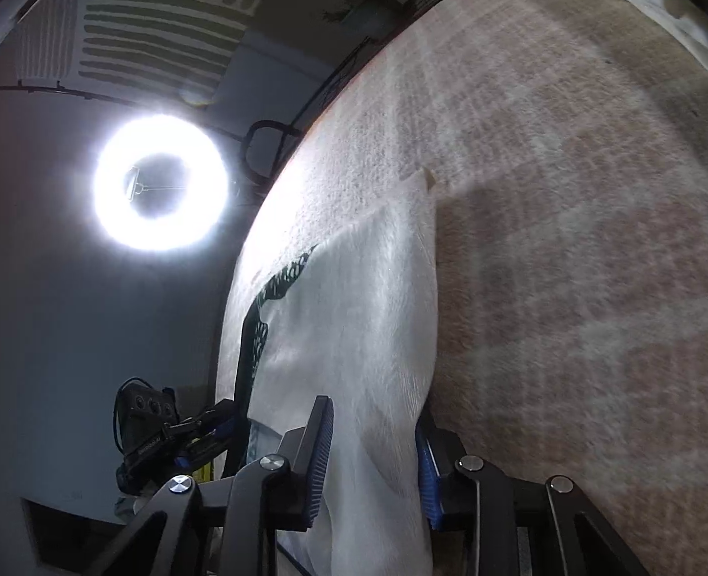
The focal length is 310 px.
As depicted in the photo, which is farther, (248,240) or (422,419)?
(248,240)

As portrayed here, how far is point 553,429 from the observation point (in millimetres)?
65

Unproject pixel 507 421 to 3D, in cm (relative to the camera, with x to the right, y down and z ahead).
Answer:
(4.6, 3.9, 7.8)

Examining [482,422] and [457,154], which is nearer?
[482,422]

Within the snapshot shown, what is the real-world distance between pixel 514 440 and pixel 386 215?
103 mm

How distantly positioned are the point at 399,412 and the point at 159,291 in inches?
98.16

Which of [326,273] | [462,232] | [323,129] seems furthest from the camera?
[323,129]

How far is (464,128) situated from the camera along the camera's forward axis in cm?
12.9

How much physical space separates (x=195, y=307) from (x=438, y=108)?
2481 mm

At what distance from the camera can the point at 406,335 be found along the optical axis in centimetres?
10.1

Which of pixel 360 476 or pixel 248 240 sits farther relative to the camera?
pixel 248 240

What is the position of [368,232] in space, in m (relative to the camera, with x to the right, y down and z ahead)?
(0.007, -0.026, 0.143)

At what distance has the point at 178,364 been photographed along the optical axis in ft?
6.802

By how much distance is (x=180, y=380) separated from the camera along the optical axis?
81.19 inches

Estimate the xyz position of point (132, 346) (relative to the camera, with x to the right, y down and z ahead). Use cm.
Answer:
(-166.2, 38.2, 186.1)

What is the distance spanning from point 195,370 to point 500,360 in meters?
2.510

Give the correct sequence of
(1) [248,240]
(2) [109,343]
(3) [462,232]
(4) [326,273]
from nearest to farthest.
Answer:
(3) [462,232] → (4) [326,273] → (1) [248,240] → (2) [109,343]

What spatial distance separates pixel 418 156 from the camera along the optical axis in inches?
6.02

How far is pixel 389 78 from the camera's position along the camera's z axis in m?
0.220

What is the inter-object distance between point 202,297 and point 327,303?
245.4cm

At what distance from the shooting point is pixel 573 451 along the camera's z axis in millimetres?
58

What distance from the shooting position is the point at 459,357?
0.331 ft

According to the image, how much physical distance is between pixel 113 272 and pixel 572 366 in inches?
102.39
